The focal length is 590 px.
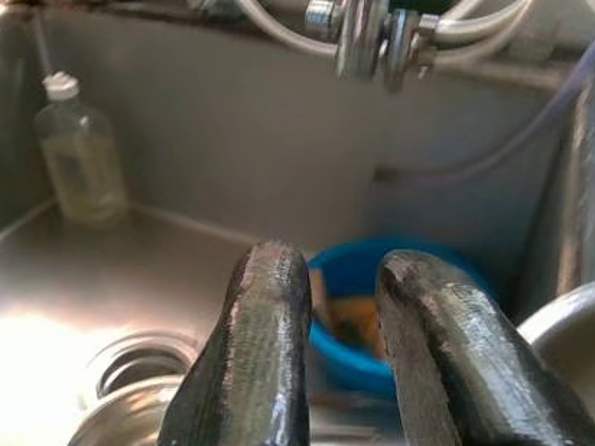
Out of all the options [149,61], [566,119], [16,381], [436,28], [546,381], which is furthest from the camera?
[149,61]

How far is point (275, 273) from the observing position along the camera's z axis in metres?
0.085

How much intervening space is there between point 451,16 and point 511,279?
0.743 ft

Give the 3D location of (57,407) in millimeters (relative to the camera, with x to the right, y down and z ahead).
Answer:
(-194, 149, 455)

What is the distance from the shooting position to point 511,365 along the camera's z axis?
2.50 inches

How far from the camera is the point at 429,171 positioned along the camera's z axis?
49.5 cm

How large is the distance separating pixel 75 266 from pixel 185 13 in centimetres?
28.1

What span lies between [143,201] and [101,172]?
0.076m

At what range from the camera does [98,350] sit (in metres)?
0.509

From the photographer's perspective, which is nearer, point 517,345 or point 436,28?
point 517,345

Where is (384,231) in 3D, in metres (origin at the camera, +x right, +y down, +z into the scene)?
(0.083, 0.008, 0.554)

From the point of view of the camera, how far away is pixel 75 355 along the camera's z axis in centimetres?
50.1

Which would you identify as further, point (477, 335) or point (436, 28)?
point (436, 28)

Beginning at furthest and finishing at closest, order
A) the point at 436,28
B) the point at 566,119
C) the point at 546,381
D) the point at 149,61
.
1. the point at 149,61
2. the point at 566,119
3. the point at 436,28
4. the point at 546,381

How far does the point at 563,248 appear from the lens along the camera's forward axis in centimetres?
23.9

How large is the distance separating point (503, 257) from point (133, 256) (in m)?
0.374

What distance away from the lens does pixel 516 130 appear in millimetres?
442

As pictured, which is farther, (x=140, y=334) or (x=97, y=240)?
(x=97, y=240)

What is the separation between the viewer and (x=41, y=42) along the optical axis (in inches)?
23.68

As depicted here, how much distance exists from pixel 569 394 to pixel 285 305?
0.035m

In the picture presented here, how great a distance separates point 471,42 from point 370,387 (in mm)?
267

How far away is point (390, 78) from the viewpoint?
31.5cm

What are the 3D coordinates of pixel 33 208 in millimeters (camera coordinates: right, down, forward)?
(-301, -16, 648)
